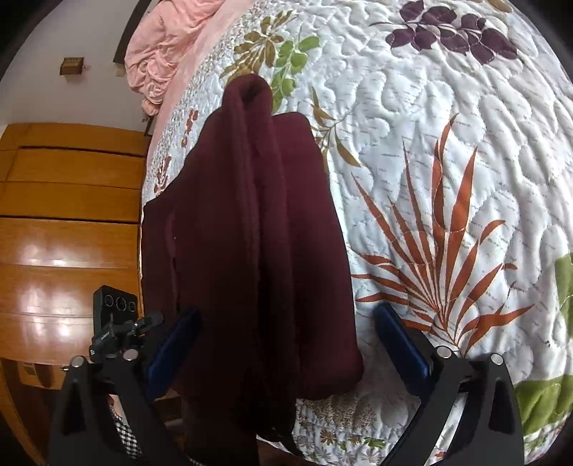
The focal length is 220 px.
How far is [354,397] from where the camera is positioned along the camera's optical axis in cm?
9.8

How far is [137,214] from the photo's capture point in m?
1.663

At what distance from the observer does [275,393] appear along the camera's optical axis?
0.087 metres

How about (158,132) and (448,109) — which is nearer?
(448,109)

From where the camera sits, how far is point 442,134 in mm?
71

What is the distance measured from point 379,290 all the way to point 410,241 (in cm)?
2.8

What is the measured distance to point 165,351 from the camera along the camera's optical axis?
0.068 metres

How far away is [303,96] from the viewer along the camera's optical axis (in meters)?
0.135

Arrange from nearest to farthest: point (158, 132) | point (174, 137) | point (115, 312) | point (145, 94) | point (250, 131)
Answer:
1. point (250, 131)
2. point (115, 312)
3. point (174, 137)
4. point (158, 132)
5. point (145, 94)

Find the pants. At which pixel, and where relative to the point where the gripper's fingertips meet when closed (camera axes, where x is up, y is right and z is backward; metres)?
(246, 232), offset (0.041, -0.016, 0.046)

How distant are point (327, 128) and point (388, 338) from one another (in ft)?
0.397

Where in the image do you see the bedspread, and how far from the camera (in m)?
(465, 179), 0.066 m

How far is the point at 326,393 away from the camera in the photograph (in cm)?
9.3

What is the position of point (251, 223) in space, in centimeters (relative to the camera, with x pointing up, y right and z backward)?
(0.8, -1.3, -8.3)

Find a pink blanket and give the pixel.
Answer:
(161, 46)

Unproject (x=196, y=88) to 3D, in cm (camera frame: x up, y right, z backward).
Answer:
(32.2, -18.4, -33.9)

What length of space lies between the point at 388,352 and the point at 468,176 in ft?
0.279

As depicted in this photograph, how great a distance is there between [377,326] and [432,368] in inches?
1.49

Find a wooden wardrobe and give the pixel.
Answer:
[64, 222]

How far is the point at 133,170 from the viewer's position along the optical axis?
5.628 ft

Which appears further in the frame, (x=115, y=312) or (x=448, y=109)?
(x=115, y=312)
